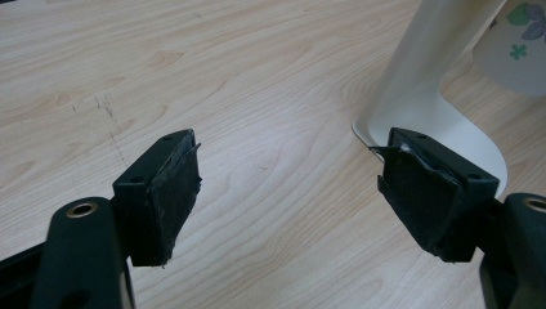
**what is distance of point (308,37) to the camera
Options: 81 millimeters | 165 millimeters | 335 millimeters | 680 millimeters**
335 millimeters

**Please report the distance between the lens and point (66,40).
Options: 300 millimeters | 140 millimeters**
300 millimeters

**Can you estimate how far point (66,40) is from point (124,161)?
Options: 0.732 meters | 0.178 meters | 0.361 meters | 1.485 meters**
0.178 meters

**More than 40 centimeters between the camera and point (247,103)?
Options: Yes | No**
No

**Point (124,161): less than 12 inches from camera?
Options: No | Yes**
Yes

